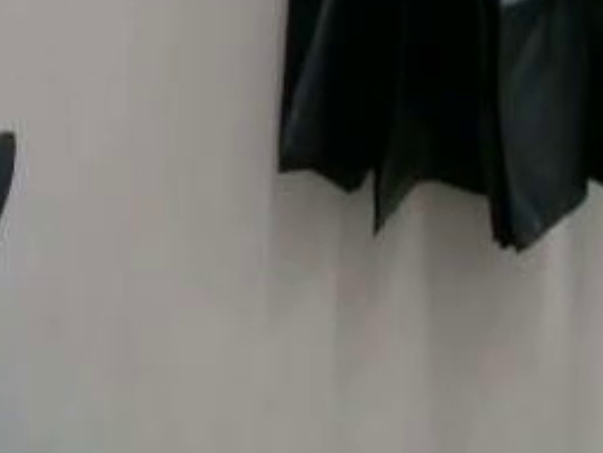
Find the depth of the spot at (540, 254). Round it.
60 cm
How much farther into the scene does the spot at (500, 287) lie than the spot at (181, 163)? Round it.
9 cm
Compute the depth of the spot at (34, 59) in camera coordinates. Round it.
46 cm
Could you estimate how far the spot at (55, 322) is from the camera? Round it.
51 cm
Please report the distance between the lens and the spot at (505, 177). Round it.
48 cm
What's the depth of the spot at (97, 240) in this frame? Round it.
50 cm
Give the 3D distance separating the spot at (505, 177) and the spot at (540, 254). Round it.
14 cm
